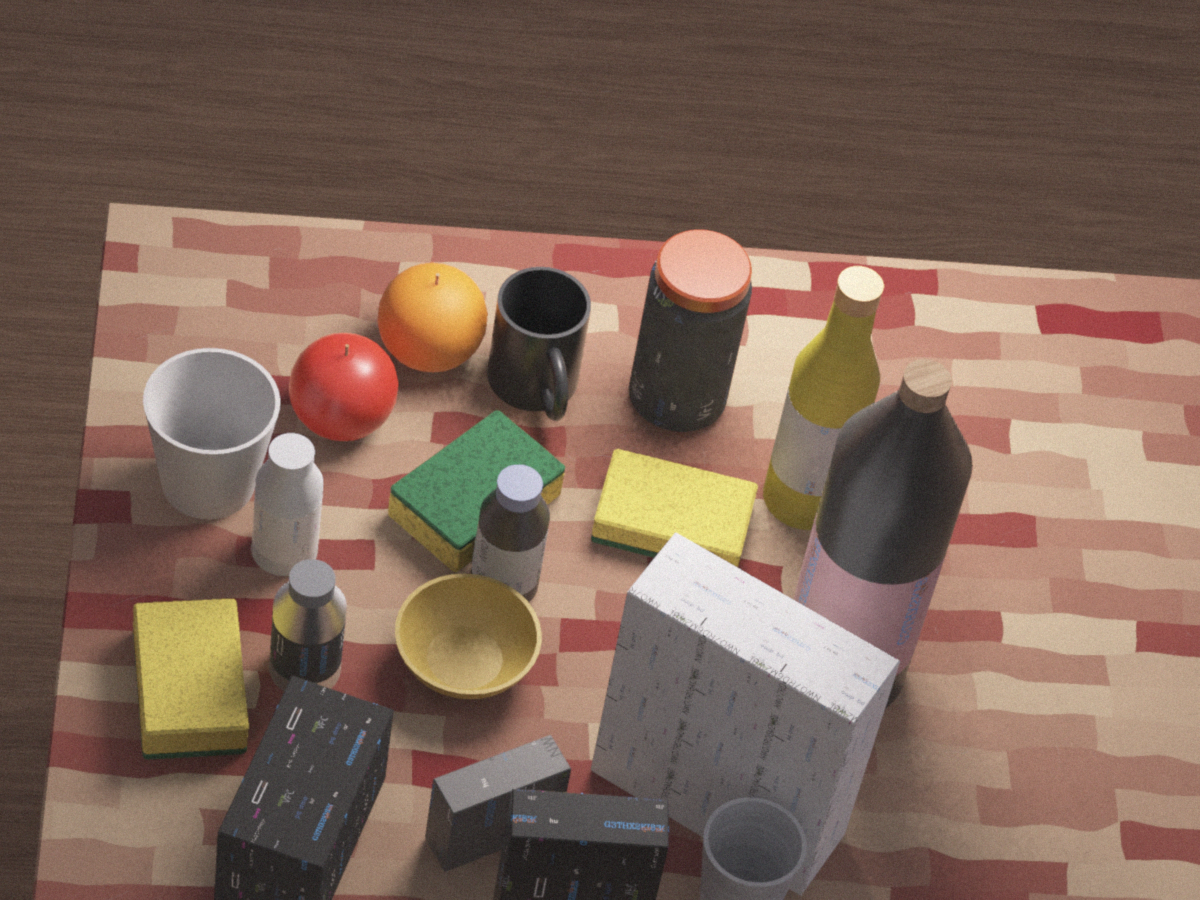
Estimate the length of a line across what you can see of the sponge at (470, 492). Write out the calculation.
Real span ≈ 11.2 cm
Endpoints: (413, 536), (538, 443)
Span in pixels = √((538 - 413)² + (536 - 443)²) = 156 px
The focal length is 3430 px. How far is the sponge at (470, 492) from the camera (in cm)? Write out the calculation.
Distance = focal length · real span / span in pixels = 3430 · 11.2 / 156 = 246.3 cm
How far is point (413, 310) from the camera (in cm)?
242.1
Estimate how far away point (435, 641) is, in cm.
232.2
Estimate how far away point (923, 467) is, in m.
2.134
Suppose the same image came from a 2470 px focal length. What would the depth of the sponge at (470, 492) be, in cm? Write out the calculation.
Distance = focal length · real span / span in pixels = 2470 · 11.2 / 156 = 177.3 cm
